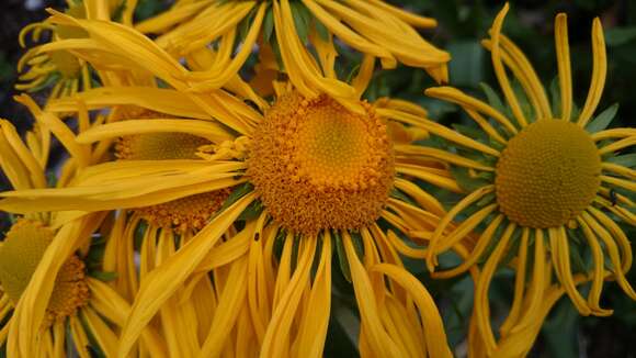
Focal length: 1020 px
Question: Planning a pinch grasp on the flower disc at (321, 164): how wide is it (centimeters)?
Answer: 2.4 centimeters

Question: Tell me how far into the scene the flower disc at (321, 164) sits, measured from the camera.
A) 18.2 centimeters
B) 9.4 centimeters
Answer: A)

